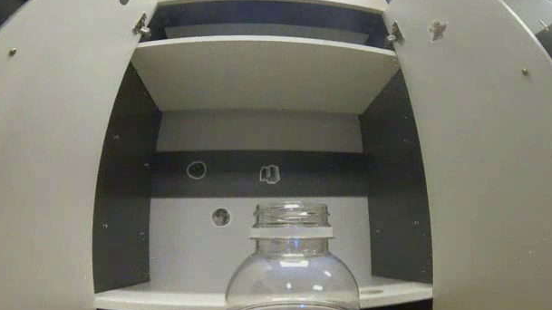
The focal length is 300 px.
- white shelves in view: true
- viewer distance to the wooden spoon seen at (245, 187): not visible
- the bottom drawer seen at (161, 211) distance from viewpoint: not found
- cabinet position in the image: (259, 69)
- camera range to the point at (111, 260): 13.6 in
